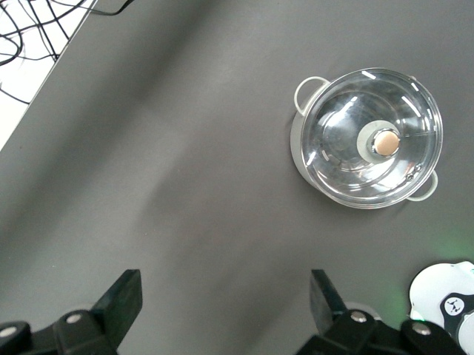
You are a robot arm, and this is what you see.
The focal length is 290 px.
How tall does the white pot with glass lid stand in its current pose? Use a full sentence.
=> As it sits, the white pot with glass lid is 18.9 centimetres tall.
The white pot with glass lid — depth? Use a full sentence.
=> Along the camera's viewing axis, the white pot with glass lid is 45.0 centimetres out.
